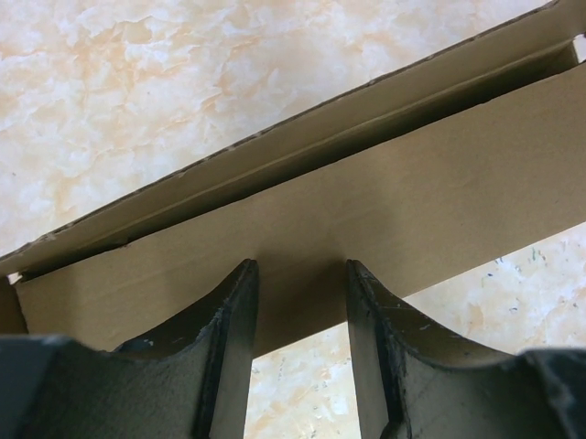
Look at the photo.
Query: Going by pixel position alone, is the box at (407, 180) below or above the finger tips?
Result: above
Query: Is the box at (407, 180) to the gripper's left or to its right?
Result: right
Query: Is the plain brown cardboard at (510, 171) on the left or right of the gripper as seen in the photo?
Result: right
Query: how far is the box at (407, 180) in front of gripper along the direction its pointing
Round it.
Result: roughly 0.03 metres
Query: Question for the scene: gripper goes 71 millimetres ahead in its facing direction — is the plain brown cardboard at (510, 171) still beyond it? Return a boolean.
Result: false
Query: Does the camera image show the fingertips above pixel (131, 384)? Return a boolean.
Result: true
